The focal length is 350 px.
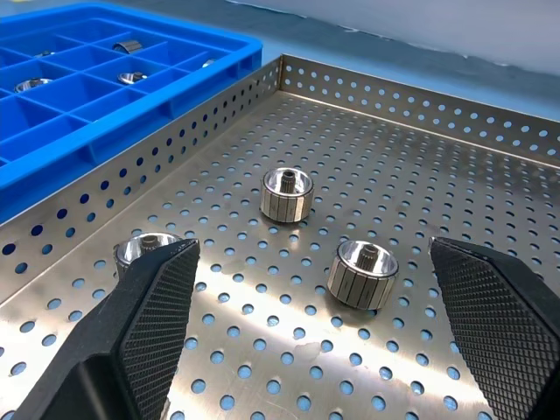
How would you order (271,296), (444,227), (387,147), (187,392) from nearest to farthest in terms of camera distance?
(187,392)
(271,296)
(444,227)
(387,147)

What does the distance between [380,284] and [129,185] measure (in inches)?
7.15

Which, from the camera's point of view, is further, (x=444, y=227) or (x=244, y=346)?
(x=444, y=227)

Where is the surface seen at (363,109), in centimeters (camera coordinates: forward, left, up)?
(40.9, -10.6, 11.9)

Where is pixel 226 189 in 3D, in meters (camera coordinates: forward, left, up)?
(0.279, 0.039, 0.017)

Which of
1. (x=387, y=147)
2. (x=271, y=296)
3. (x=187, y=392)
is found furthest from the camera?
(x=387, y=147)

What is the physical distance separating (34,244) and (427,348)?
0.750 ft

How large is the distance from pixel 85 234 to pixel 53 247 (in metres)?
0.022

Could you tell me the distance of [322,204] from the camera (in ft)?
0.918

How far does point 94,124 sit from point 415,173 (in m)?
0.273

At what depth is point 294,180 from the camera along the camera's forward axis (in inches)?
9.88

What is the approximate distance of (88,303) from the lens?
19.3 centimetres

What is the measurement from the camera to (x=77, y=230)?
0.217m

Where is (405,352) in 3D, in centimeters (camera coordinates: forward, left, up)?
(19.0, -7.3, -7.9)

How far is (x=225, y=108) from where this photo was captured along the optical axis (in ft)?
1.095

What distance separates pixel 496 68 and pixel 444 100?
347mm

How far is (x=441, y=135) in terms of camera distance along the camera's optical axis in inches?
15.29

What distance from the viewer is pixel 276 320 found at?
7.82 inches

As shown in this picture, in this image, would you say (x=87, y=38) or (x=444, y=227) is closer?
(x=444, y=227)

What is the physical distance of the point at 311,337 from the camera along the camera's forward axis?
191 millimetres

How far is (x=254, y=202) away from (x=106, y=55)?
25.1 cm

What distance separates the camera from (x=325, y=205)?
0.279 metres

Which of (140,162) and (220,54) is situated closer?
(140,162)
